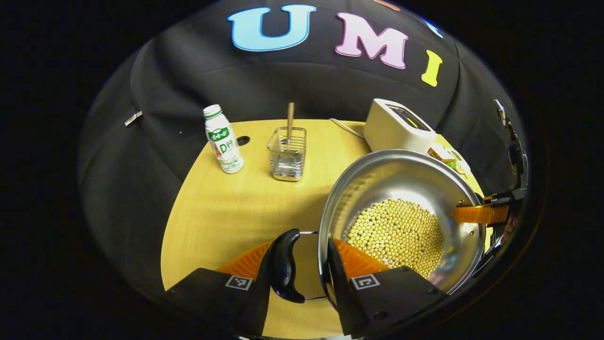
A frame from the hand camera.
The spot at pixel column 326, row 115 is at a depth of 64 cm.
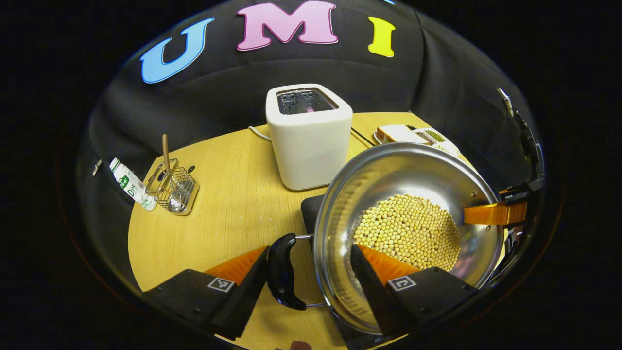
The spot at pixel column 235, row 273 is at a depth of 8 cm.
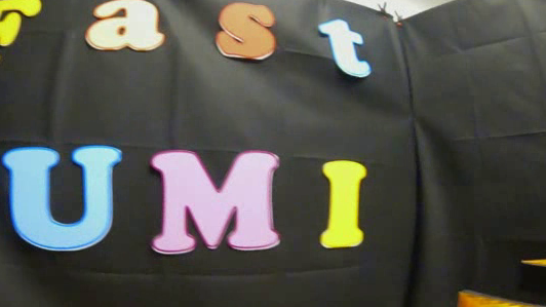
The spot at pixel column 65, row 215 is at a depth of 72 cm.
